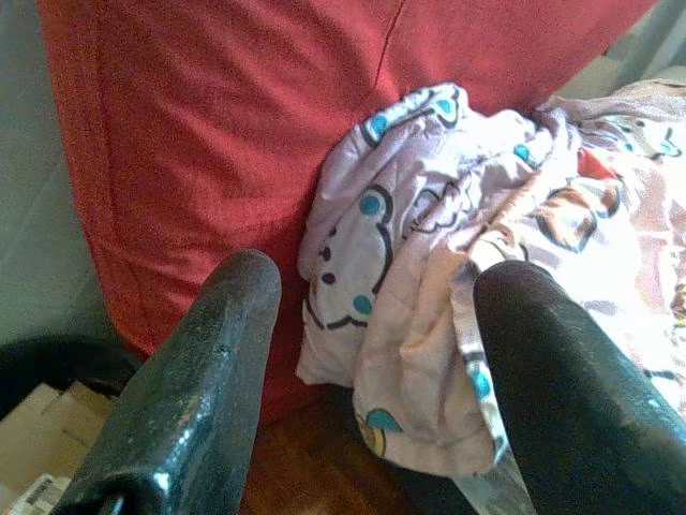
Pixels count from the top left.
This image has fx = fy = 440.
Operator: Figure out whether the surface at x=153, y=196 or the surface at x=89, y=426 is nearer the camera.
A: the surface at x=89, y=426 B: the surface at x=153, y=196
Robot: B: the surface at x=153, y=196
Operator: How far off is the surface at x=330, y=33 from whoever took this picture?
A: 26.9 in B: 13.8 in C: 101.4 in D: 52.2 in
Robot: B: 13.8 in
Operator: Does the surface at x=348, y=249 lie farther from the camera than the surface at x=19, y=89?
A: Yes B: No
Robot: A: Yes
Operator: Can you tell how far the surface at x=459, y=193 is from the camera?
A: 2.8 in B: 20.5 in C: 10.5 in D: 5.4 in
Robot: B: 20.5 in
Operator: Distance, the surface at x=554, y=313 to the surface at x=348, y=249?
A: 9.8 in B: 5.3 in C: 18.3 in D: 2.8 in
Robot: C: 18.3 in
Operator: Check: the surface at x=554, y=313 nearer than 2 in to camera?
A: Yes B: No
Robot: B: No
